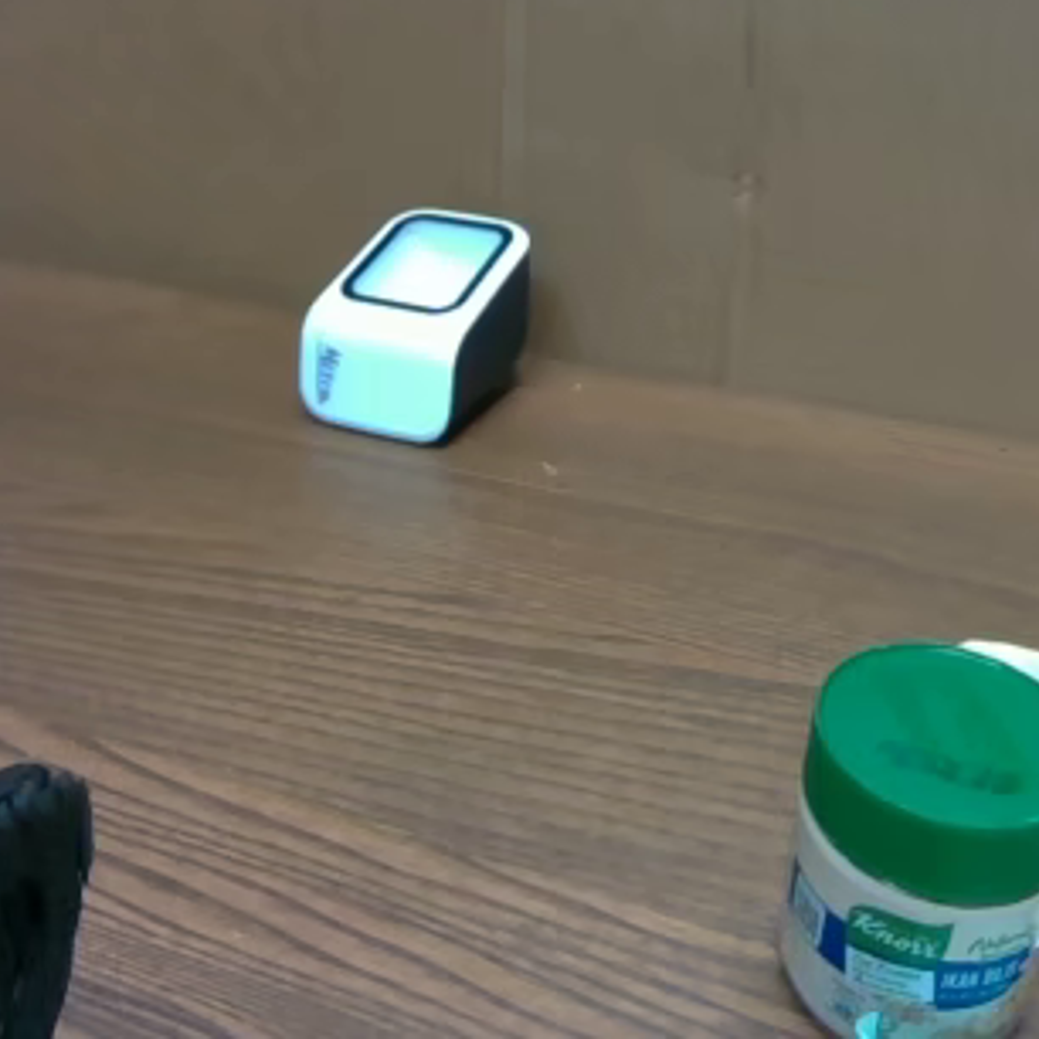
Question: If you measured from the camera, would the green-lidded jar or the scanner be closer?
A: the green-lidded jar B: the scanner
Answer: A

